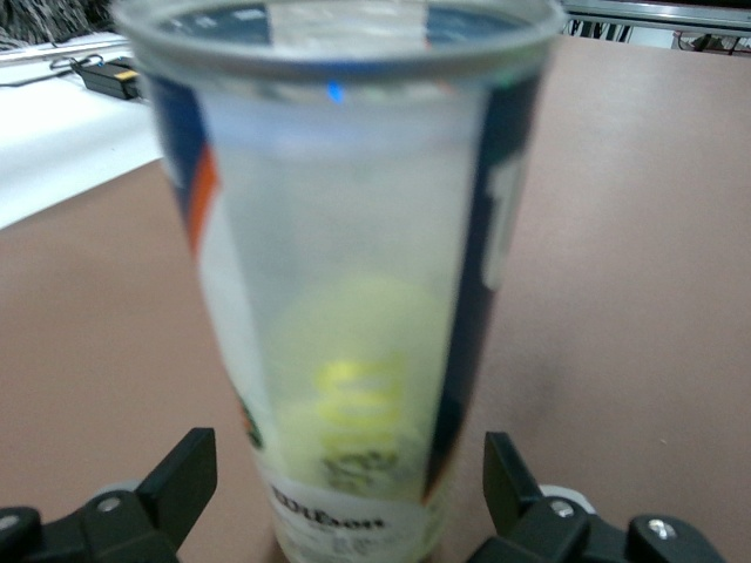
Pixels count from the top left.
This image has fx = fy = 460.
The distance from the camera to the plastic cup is 75 mm.
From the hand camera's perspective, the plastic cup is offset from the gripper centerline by 95 mm up.
